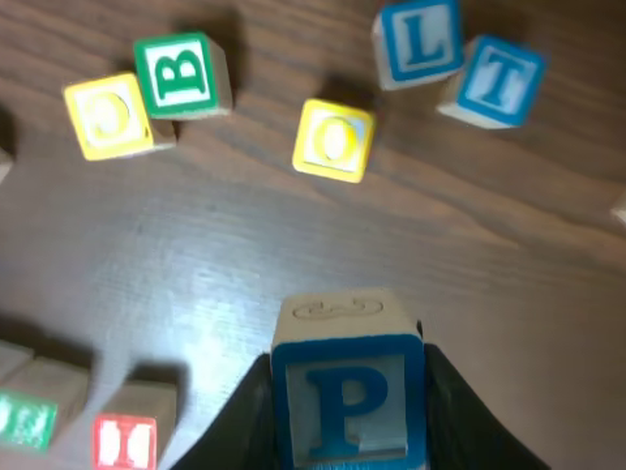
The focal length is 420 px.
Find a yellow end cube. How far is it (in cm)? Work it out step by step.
Pixel: (335, 135)
Endpoints: (326, 177), (341, 105)
Size in the image = sqrt((341 - 326)^2 + (177 - 105)^2) = 74 px
Physical size ≈ 3.0 cm
Distance from the camera = focal length * physical size / size in the image = 420 * 3.0 / 74 = 17.0 cm
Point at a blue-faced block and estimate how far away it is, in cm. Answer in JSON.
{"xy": [416, 30], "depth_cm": 17.1}
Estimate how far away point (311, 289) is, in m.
0.223
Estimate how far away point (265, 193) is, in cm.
21.2
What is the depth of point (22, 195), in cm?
20.8
